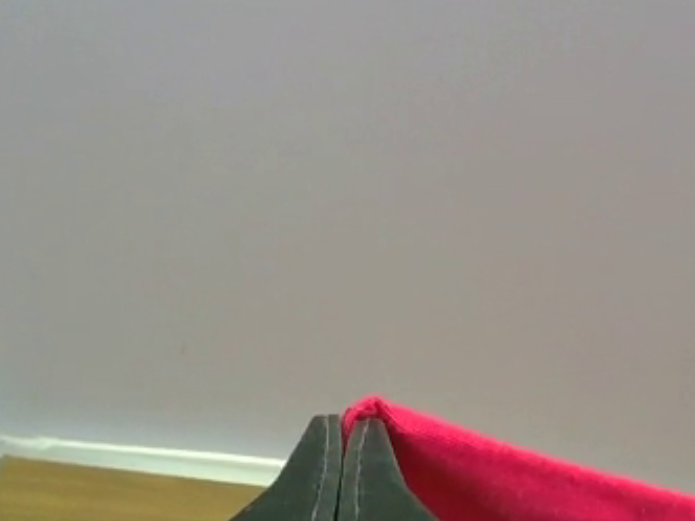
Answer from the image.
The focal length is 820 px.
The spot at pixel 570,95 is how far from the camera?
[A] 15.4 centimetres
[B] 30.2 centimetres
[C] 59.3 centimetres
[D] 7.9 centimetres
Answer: C
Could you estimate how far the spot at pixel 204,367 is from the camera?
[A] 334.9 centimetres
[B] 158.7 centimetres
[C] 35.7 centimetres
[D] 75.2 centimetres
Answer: D
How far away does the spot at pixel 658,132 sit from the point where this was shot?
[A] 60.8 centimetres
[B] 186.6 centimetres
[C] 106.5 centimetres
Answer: A
